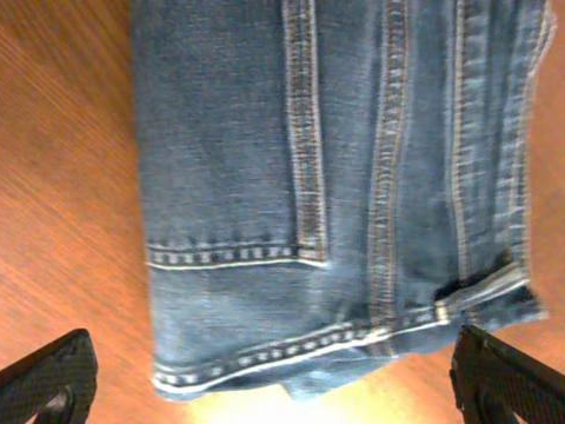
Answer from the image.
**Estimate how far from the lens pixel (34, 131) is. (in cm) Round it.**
20

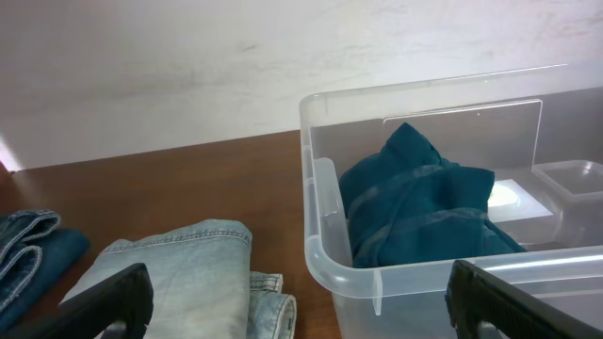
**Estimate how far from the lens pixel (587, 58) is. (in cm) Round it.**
60

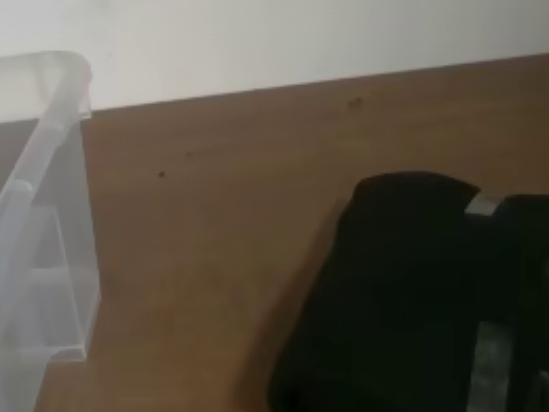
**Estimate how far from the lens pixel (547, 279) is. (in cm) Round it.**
31

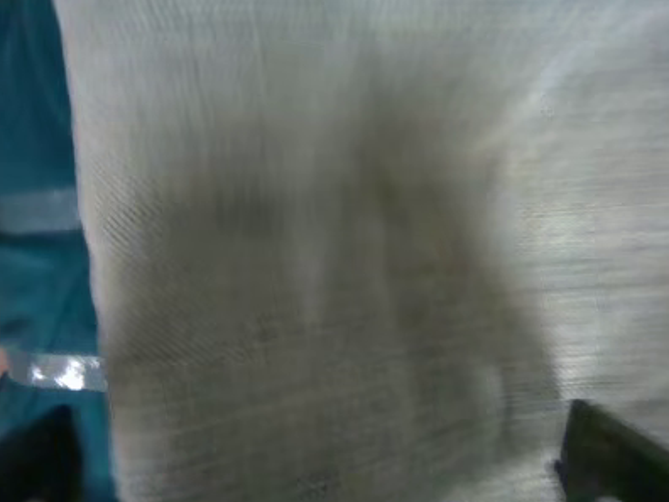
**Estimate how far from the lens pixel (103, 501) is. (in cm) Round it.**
18

